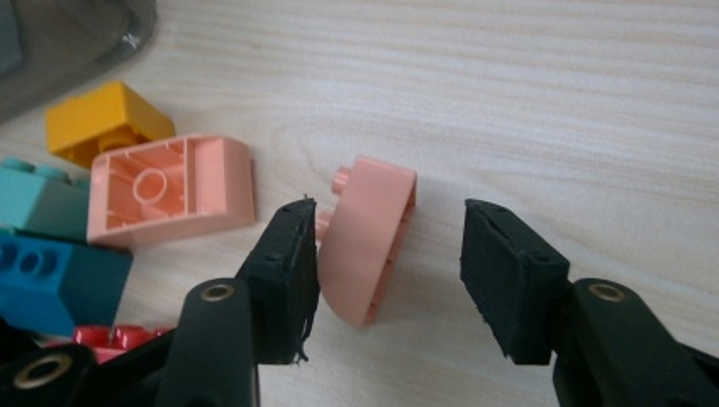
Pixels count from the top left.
* **the yellow block at (105,119) observed depth:** 0.13 m.
* **the pink block at (368,236) observed depth:** 0.10 m.
* **est. distance the yellow block at (105,119) to the pink block at (368,236):** 0.11 m.
